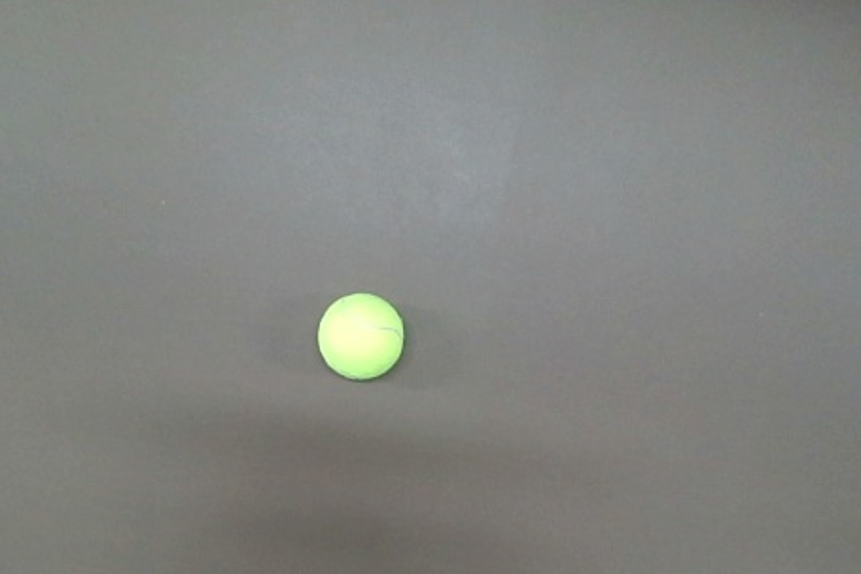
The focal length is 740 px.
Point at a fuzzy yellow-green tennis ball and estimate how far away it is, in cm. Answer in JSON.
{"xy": [358, 328], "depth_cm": 54.5}
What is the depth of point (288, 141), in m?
0.581
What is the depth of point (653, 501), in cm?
61.9
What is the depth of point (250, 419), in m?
0.614
